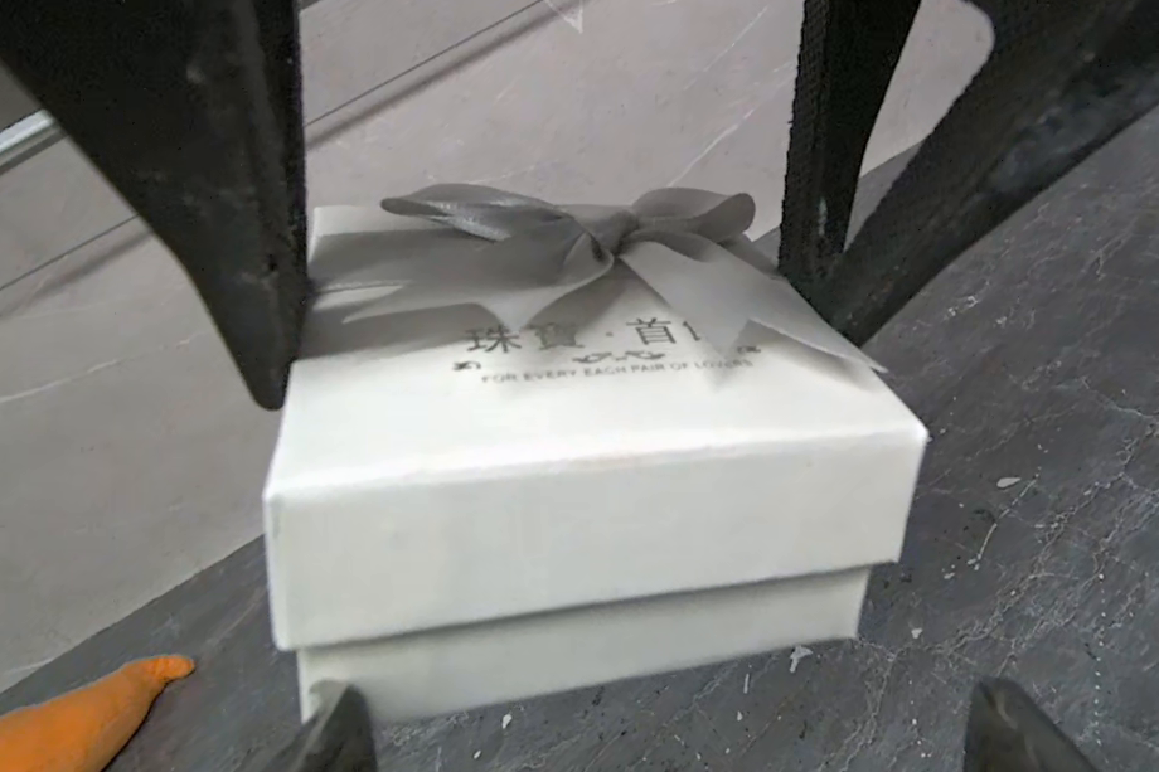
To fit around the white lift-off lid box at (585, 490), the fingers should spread 7 cm.
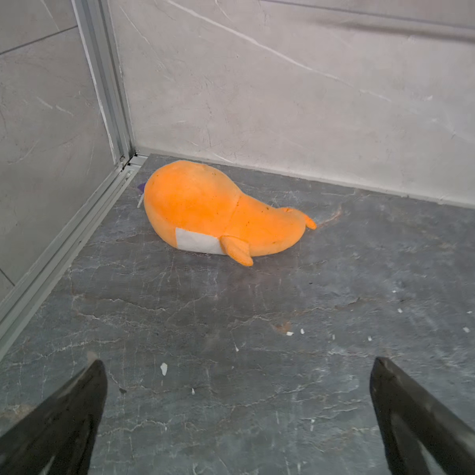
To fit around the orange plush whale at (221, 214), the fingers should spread 8 cm.
